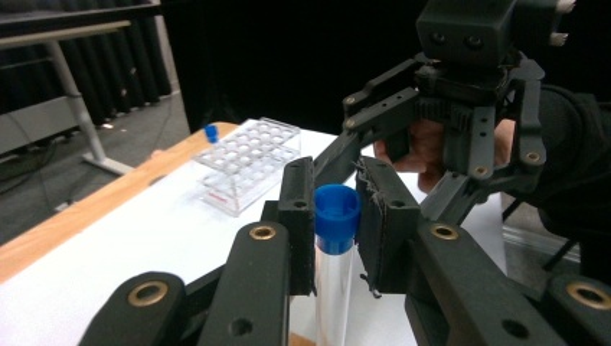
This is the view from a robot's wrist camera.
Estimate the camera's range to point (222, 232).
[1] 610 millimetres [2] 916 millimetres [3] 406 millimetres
[3] 406 millimetres
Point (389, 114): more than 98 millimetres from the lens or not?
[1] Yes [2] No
[1] Yes
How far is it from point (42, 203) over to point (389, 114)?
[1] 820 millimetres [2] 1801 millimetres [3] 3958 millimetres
[2] 1801 millimetres
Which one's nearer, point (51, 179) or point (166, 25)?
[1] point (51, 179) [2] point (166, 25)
[2] point (166, 25)
